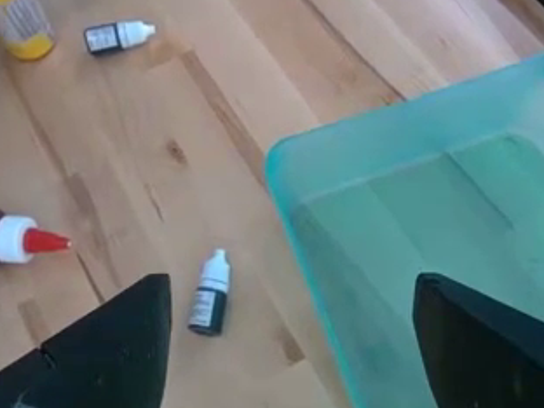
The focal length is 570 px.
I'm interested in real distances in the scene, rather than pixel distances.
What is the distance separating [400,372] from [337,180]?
0.121m

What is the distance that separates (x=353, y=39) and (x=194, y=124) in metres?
0.129

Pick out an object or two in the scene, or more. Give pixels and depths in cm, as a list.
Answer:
- tray [516, 229]: 34.2 cm

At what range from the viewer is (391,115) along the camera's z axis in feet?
1.084

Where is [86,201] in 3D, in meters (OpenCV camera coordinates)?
(-0.119, -0.002, 0.359)

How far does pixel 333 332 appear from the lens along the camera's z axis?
0.319m

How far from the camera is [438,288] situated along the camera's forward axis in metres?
0.103

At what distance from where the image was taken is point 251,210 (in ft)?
1.158

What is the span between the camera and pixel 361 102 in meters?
0.383

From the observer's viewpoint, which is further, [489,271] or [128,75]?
[128,75]

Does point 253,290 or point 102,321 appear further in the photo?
point 253,290

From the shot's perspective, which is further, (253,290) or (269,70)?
(269,70)

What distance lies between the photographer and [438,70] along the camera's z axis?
39.2cm

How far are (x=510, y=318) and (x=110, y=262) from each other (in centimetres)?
28.8

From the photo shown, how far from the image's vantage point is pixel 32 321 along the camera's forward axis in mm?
328

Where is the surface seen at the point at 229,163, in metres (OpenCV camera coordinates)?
(-0.028, -0.026, 0.367)

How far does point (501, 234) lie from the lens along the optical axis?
1.118 ft

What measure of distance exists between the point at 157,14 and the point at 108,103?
0.273ft
